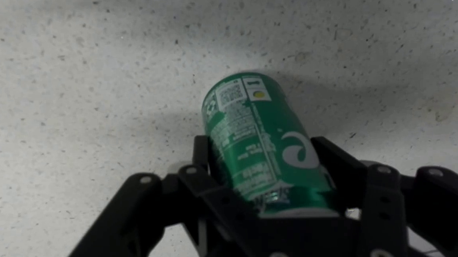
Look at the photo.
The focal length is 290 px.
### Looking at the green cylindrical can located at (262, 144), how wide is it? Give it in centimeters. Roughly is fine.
5 centimeters

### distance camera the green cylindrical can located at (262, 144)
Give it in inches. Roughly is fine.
5 inches

